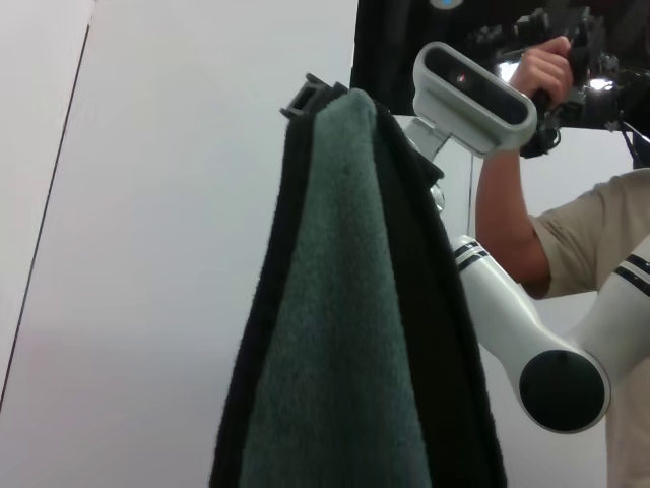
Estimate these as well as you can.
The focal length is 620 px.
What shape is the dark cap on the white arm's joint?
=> The dark cap is round.
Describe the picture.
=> A green cloth with dark edges hangs in front of a white robot arm, while a person in a beige shirt holds up some black equipment behind it against pale walls.
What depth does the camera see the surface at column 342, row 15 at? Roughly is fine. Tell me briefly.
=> That's 99 centimeters.
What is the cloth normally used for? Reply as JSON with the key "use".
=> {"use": "wiping and drying things"}
